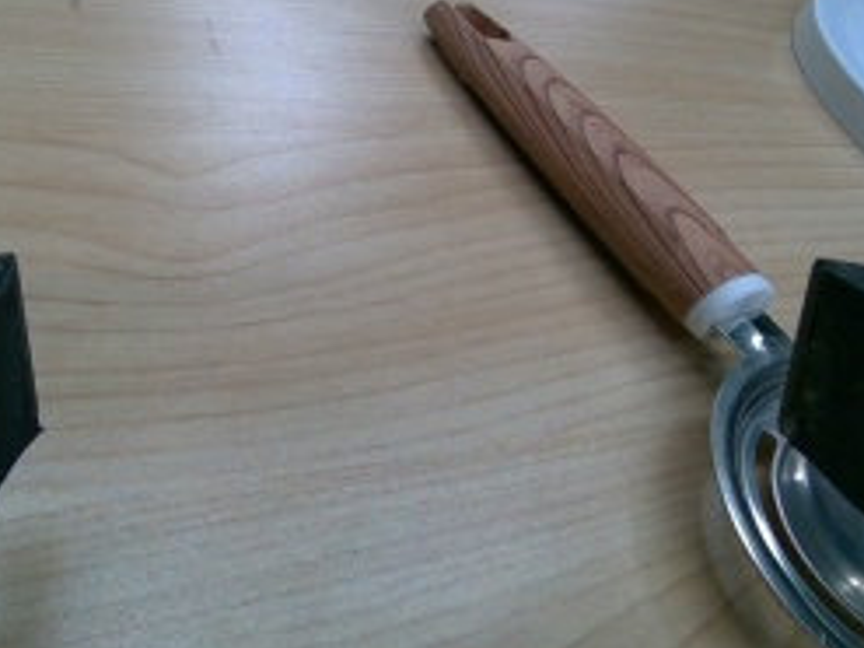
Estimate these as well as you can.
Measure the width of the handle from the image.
1.9 centimetres.
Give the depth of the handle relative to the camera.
16.0 centimetres.
